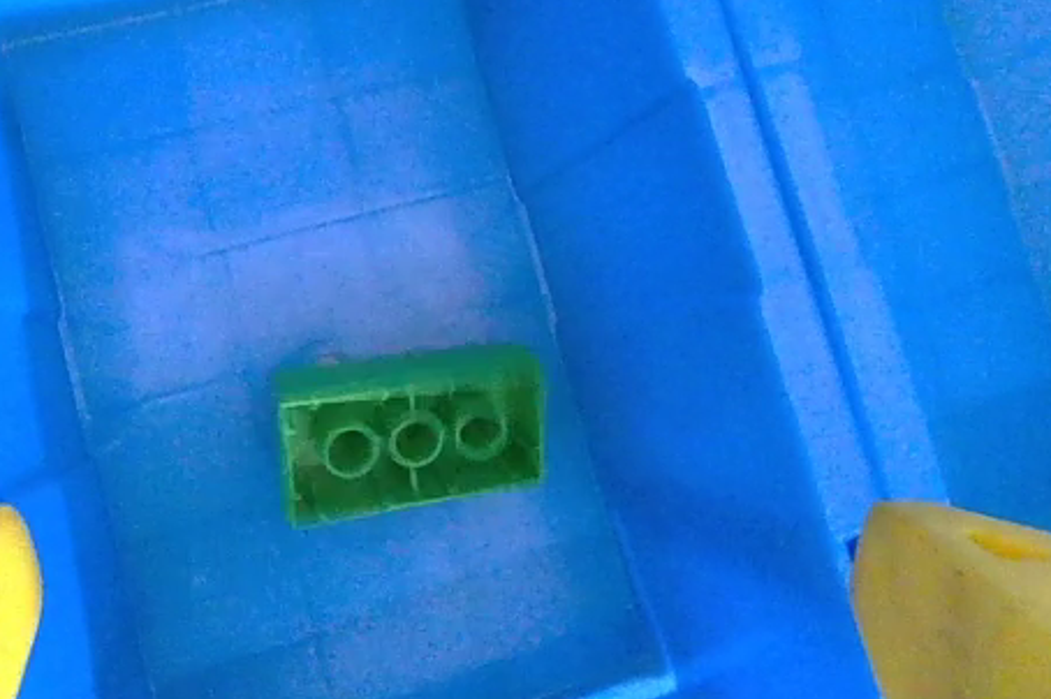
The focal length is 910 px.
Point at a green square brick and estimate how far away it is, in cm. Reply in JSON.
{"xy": [410, 429], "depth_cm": 21.9}
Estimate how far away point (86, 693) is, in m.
0.180
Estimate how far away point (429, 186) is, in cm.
25.2
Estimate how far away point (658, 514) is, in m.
0.215
